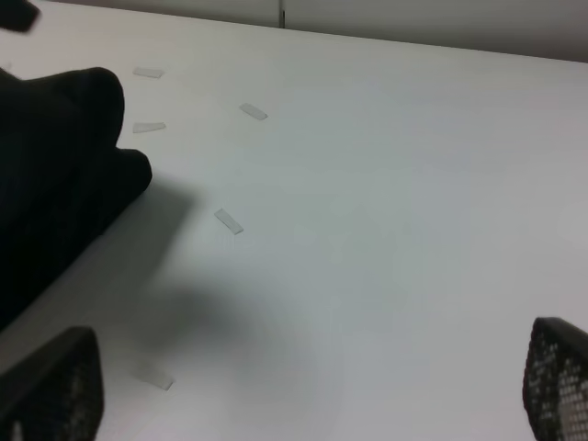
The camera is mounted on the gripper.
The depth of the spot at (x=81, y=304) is 0.419 metres.
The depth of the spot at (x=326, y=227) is 0.479 metres.
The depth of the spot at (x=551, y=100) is 0.607 metres.
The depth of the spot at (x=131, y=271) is 0.440 metres.
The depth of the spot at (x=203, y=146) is 0.541 metres.
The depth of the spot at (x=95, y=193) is 0.423 metres.
